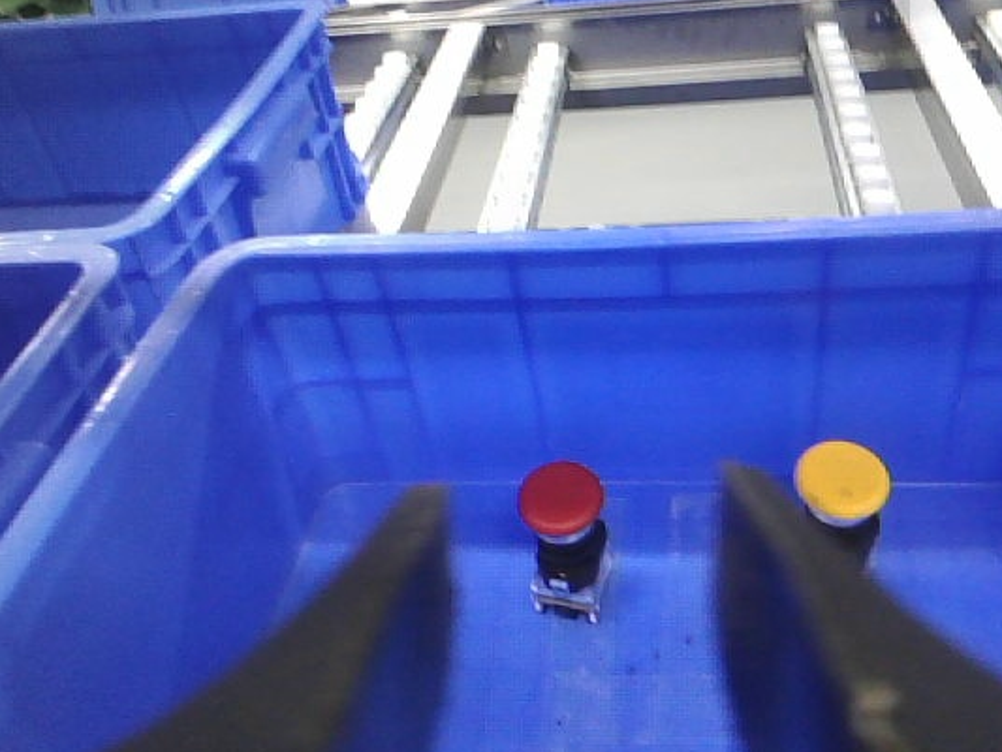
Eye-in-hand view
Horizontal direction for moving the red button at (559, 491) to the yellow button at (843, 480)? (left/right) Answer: right
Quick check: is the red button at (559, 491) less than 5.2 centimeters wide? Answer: Yes
